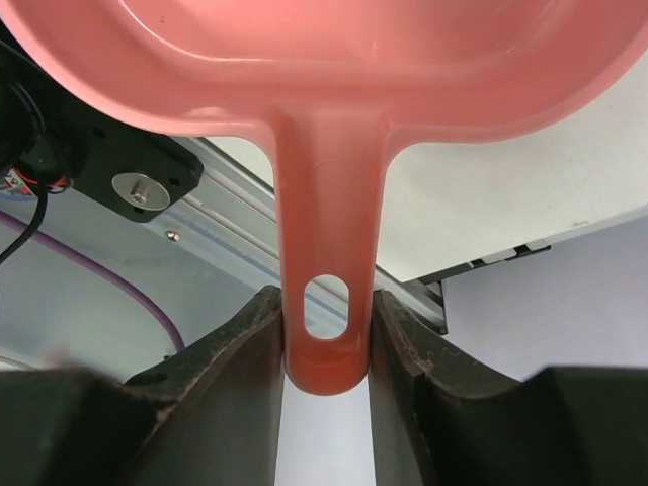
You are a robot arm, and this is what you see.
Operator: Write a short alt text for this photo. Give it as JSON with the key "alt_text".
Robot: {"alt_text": "A glossy pink plastic dustpan seen up close, with a pale panel, a metal frame and cables behind it"}
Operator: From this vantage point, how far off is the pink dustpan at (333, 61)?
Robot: Close to 0.112 meters.
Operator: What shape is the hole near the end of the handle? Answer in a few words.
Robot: A rounded oval
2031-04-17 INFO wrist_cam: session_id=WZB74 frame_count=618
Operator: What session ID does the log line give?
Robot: The session ID in the log line is WZB74.
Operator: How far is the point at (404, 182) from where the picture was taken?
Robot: 0.212 meters, roughly.
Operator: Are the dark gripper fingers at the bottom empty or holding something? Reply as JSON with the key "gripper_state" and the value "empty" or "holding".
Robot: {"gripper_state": "holding"}
